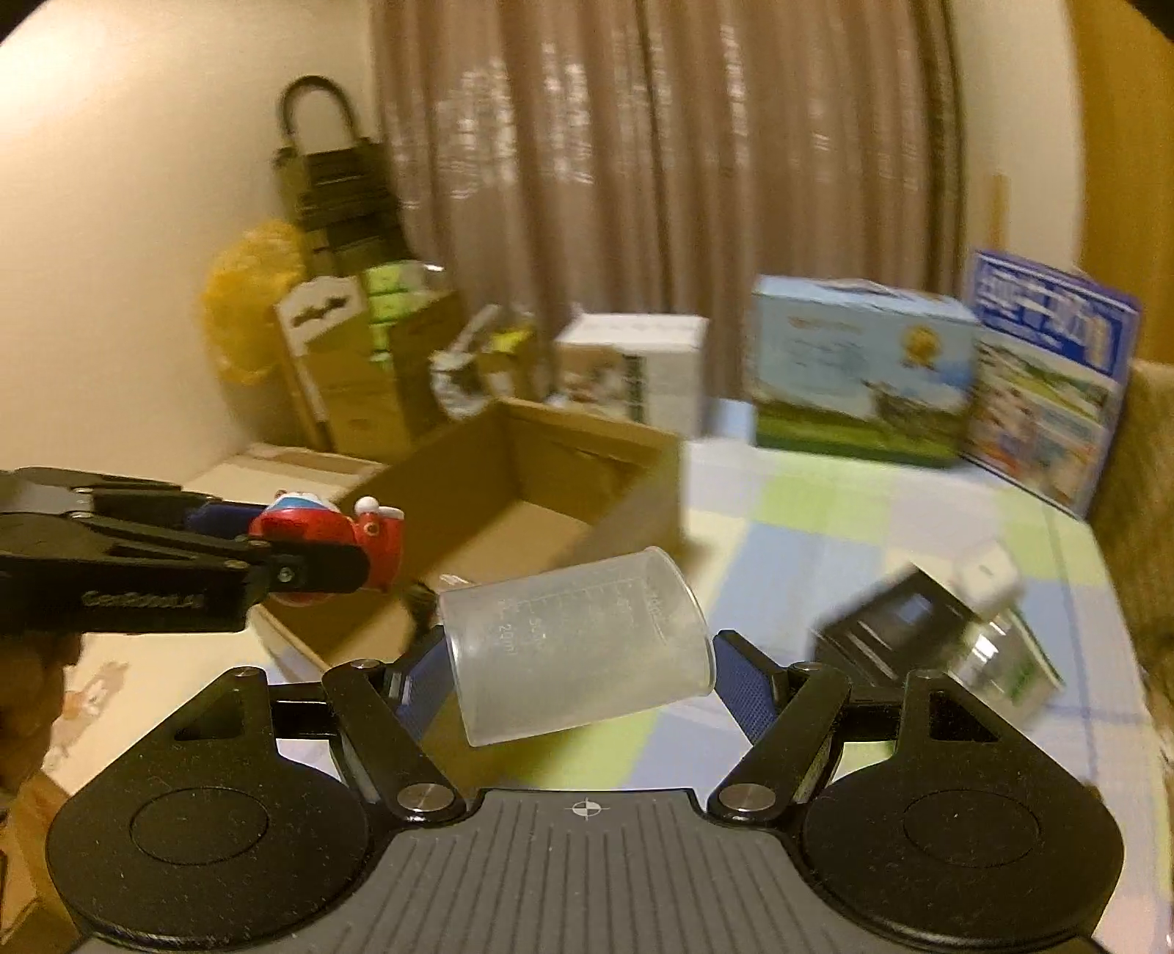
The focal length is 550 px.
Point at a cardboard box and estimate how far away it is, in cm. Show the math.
Pixel: (662, 349)
Opposite edges: (559, 373), (704, 376)
Span in the image = √((704 - 559)² + (376 - 373)²) = 145 px
True span ≈ 18.6 cm
Distance = focal length × true span / span in the image = 550 × 18.6 / 145 = 70.6 cm
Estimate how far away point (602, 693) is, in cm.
13.2
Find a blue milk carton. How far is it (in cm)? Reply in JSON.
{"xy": [862, 369], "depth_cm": 56.9}
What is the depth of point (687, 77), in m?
1.16
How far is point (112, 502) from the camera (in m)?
0.15
